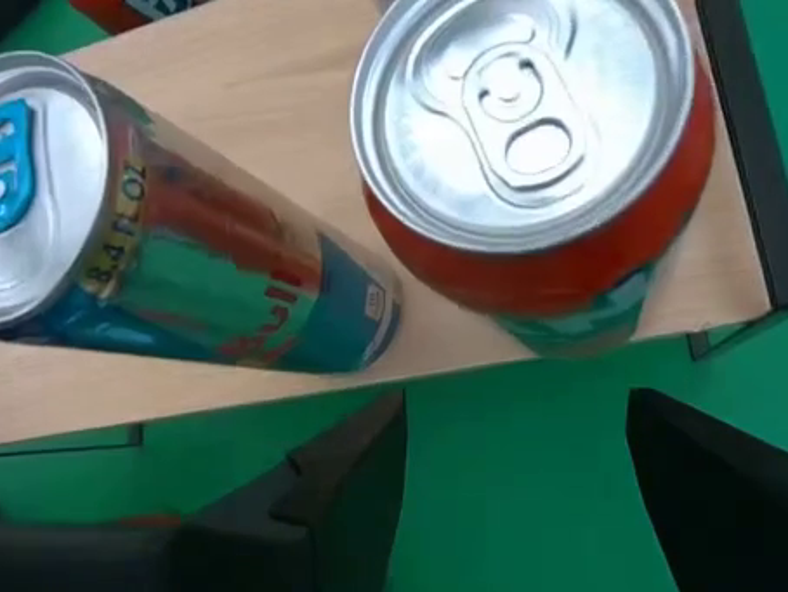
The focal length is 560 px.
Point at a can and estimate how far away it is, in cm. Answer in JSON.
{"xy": [98, 240], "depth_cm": 9.2}
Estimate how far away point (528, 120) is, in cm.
8.9
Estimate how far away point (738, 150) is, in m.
0.162
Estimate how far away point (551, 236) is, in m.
0.083
